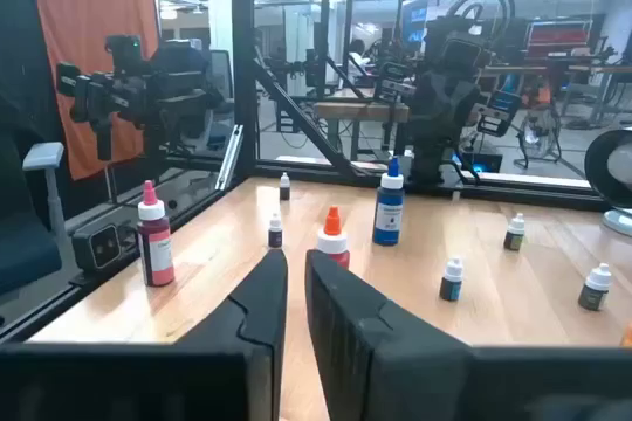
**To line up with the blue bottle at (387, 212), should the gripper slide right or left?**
right

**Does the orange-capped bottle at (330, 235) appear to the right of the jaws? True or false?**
True.

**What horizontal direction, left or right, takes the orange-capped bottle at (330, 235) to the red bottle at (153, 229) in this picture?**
left

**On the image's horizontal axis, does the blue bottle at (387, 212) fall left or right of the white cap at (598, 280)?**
left

